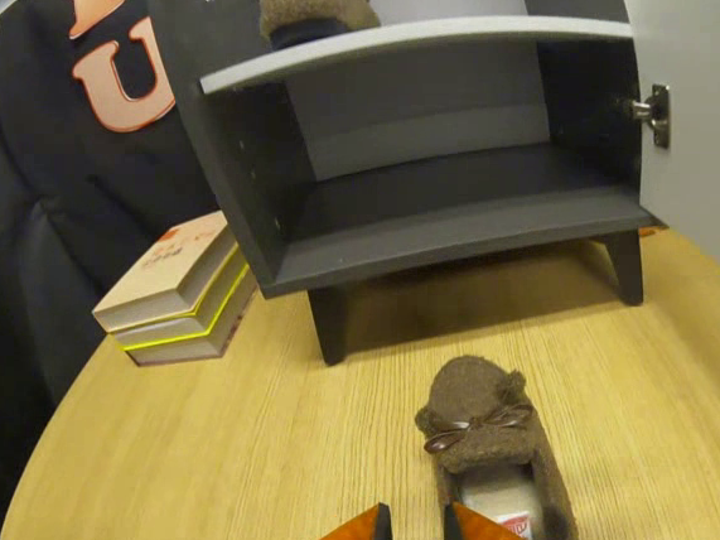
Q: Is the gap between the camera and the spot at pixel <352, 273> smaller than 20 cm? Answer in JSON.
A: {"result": false}
